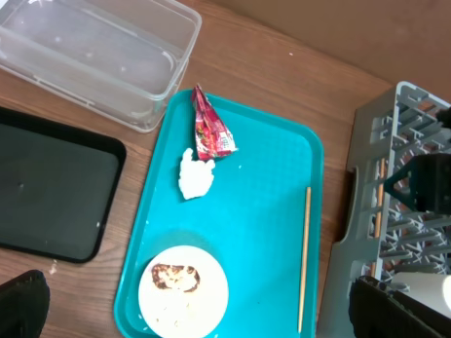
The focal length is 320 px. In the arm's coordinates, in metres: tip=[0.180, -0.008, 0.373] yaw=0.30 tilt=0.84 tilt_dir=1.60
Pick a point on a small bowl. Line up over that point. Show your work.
Small bowl: pixel (183, 315)
Spot straight below the gripper: (121, 288)
Gap right in the image ~ 0.087 m
Gap up in the image ~ -0.034 m
Image right, in the arm's axes = (cos(yaw), sin(yaw)) = (cos(0.30), sin(0.30)) = (0.955, 0.296)
Image up, in the arm's axes = (-sin(yaw), cos(yaw)) = (-0.296, 0.955)
Move = gap right * image right + gap up * image up = 0.087 * (0.955, 0.296) + (-0.034) * (-0.296, 0.955) = (0.093, -0.007) m
New position = tip + move = (0.180, -0.008) + (0.093, -0.007) = (0.273, -0.015) m
Distance to move = sqrt(0.093**2 + (-0.007)**2) = 0.093 m
Lined up to begin with (within 0.02 m)? 0.093 >= 0.02, so no
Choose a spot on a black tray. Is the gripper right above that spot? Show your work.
Black tray: pixel (3, 176)
Spot straight below the gripper: (121, 288)
Gap right in the image ~ -0.177 m
Gap up in the image ~ 0.146 m
Image right, in the arm's axes = (cos(yaw), sin(yaw)) = (cos(0.30), sin(0.30)) = (0.955, 0.296)
Image up, in the arm's axes = (-sin(yaw), cos(yaw)) = (-0.296, 0.955)
Move = gap right * image right + gap up * image up = -0.177 * (0.955, 0.296) + 0.146 * (-0.296, 0.955) = (-0.212, 0.087) m
New position = tip + move = (0.180, -0.008) + (-0.212, 0.087) = (-0.032, 0.079) m
Distance to move = sqrt((-0.212)**2 + 0.087**2) = 0.229 m
Lined up (within 0.02 m)? 0.229 >= 0.02, so no
